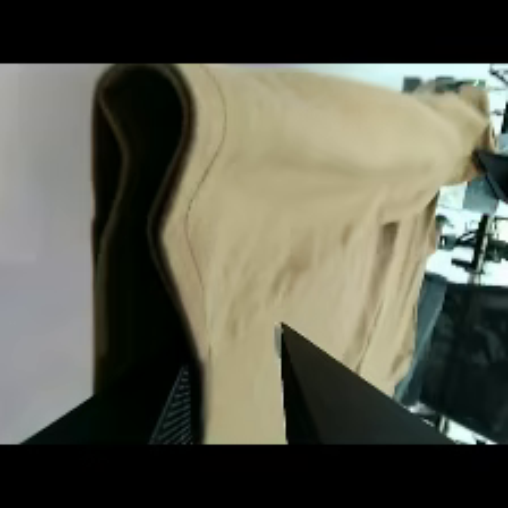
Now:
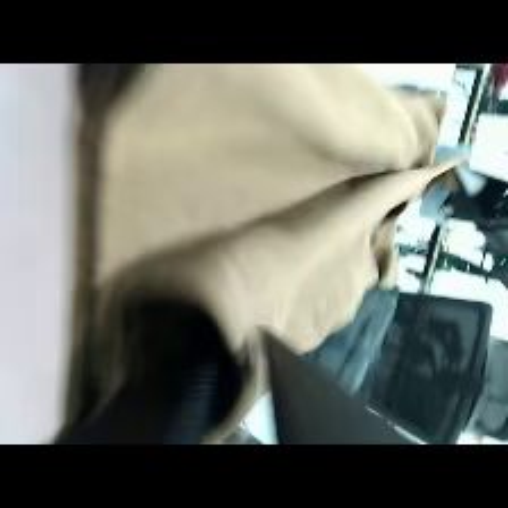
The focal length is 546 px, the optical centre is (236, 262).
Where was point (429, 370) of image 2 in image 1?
[485, 361]
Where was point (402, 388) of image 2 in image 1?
[456, 382]
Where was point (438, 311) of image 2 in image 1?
[491, 301]
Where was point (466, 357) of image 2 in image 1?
out of view
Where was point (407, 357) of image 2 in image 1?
[459, 349]
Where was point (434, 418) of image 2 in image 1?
[492, 411]
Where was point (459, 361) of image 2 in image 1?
out of view
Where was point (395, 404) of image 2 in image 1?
[450, 398]
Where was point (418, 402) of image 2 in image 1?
[474, 395]
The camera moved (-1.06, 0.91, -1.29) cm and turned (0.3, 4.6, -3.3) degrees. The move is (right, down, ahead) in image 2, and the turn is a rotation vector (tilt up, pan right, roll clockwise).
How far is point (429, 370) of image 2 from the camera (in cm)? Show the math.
Same point in image 1: (485, 361)
Lens distortion: small
Without the rotation = (485, 361) rotated by (-0.3, -4.6, 3.3) degrees = (428, 373)
Disparity in y = 373 − 370 = 3 px, too small to triangulate
Depth by eye ≈ 177.0 cm
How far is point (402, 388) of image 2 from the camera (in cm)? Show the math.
Same point in image 1: (456, 382)
Lens distortion: small
Without the rotation = (456, 382) rotated by (-0.3, -4.6, 3.3) degrees = (400, 393)
Disparity in y = 393 − 388 = 5 px, too small to triangulate
Depth by eye ≈ 180.2 cm
